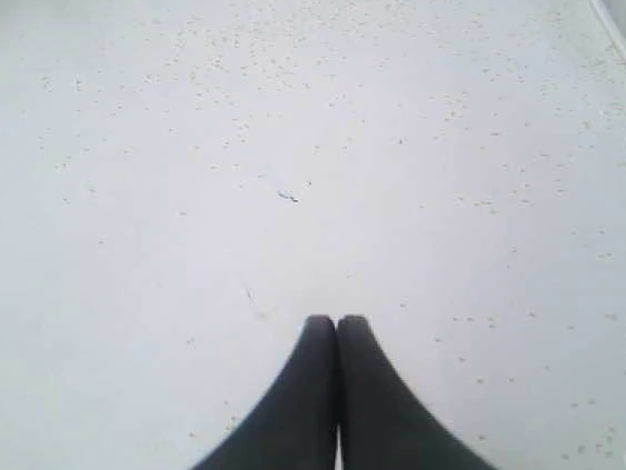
What margin of depth does the surface at (434,5) have over the surface at (436,355)? Report lengths in centimeters.
=> The offset in depth of the surface at (434,5) relative to the surface at (436,355) is 20.1 cm.
is the surface at (517,436) closer than 9 cm to the camera
Write 1 for yes and 0 for no.
=> 0
Is the distance from the camera to the surface at (458,400) greater than the distance to the surface at (335,21)? Write 1 for yes and 0 for no.
=> 0
How far apart are the surface at (517,436) and the surface at (436,355) in real space, point to point? Report lengths in centimeters.
=> In the real scene, the surface at (517,436) and the surface at (436,355) are separated by 4.5 cm, point to point.
